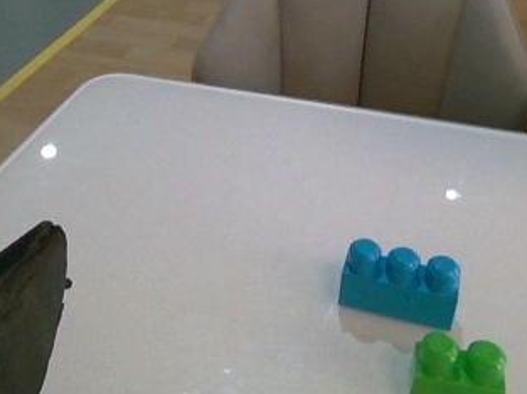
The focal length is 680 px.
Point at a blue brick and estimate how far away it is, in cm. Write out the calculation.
Location: (391, 285)
Opposite edges: (344, 271), (457, 296)
Size in pixels = sqrt((457 - 344)^2 + (296 - 271)^2) = 116 px
Physical size: about 9.2 cm
Depth = focal length * physical size / size in pixels = 680 * 9.2 / 116 = 53.9 cm
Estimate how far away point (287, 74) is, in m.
0.985
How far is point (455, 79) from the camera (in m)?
0.925
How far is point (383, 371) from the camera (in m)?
0.523
